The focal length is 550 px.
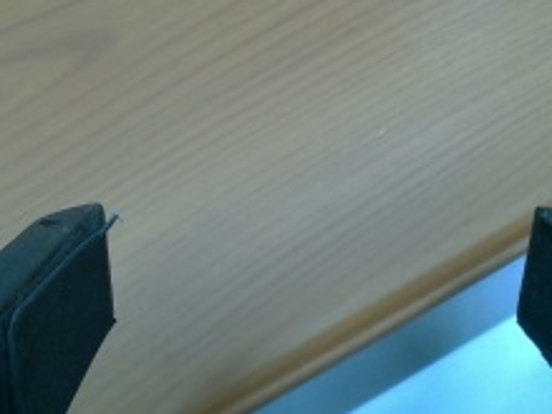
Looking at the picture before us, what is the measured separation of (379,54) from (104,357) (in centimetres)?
11.1

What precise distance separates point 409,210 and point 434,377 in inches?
1.57

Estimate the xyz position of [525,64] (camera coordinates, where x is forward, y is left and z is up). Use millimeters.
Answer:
(152, -69, 39)

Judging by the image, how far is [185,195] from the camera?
5.75 inches

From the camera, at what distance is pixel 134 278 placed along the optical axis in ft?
0.451

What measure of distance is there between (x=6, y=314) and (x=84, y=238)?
2.2cm

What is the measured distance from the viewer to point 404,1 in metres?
0.166

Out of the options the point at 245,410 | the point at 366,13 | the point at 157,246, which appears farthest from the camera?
the point at 366,13

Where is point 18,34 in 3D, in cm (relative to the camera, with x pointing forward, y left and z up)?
(18.0, 8.6, 5.8)

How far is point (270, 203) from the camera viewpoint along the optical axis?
142 mm

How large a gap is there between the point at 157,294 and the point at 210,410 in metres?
0.031

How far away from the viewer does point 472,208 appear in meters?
0.135

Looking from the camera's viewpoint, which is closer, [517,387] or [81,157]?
[517,387]

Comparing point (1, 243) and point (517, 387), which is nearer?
point (517, 387)

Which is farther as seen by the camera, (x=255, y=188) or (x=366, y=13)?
(x=366, y=13)

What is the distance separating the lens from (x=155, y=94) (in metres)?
0.162

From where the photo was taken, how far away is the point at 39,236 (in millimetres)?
82

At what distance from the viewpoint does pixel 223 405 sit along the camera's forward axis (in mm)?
121

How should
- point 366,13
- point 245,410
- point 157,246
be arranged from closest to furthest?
point 245,410 < point 157,246 < point 366,13

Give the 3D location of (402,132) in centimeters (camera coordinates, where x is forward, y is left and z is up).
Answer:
(14.7, -3.3, 2.0)

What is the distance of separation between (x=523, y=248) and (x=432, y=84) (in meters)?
0.052

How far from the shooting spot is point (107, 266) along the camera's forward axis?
0.091 m

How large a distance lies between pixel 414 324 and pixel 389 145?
0.049m
